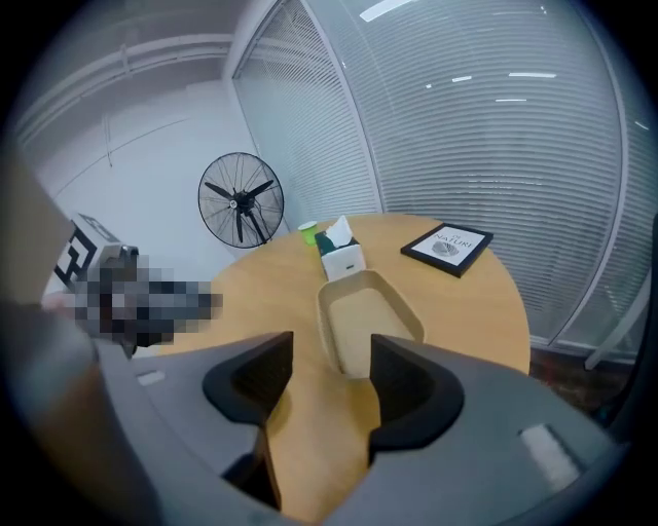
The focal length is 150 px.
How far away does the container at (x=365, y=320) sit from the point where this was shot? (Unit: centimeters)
23.2
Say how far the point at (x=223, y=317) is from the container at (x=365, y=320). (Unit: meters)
0.348
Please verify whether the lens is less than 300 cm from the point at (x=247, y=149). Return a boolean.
true
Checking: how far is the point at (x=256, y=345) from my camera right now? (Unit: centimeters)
6.4
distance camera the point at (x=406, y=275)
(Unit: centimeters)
28.8
